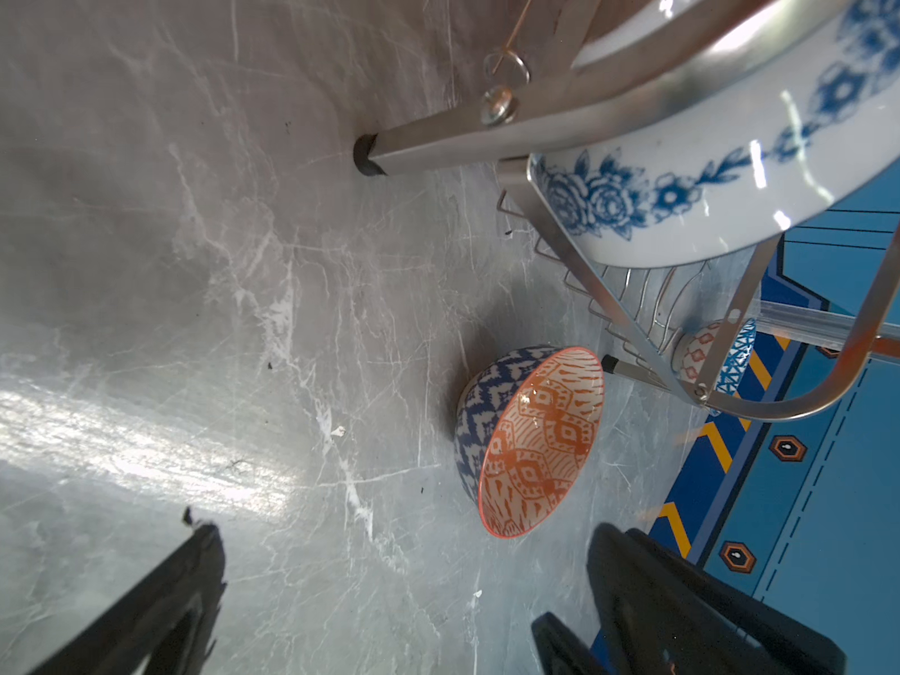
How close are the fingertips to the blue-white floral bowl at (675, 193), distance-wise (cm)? The gap is 11.8 centimetres.
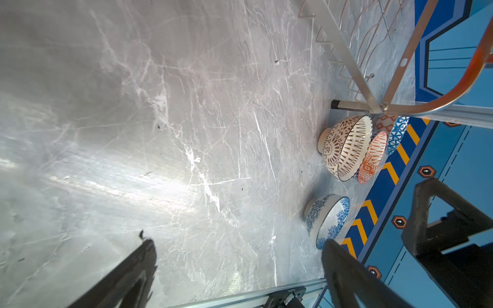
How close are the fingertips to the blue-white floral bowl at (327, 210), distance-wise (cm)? The gap is 29.6 centimetres.
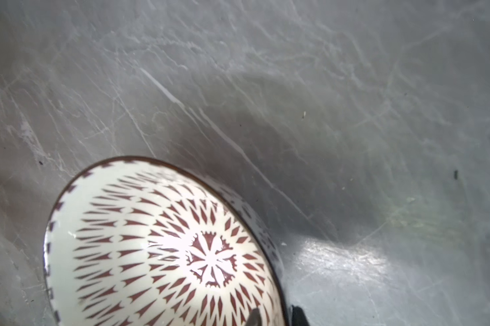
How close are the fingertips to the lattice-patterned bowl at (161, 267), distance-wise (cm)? The gap is 7.8 centimetres.
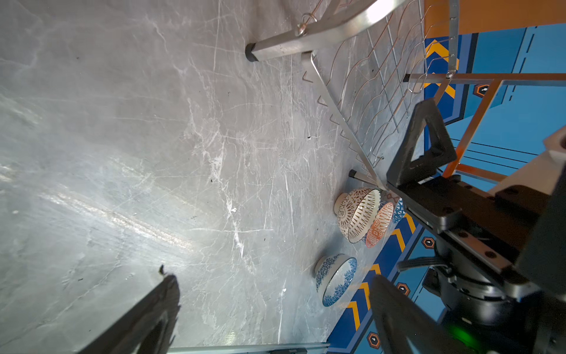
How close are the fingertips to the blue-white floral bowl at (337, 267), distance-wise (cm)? The gap is 37.0 centimetres.
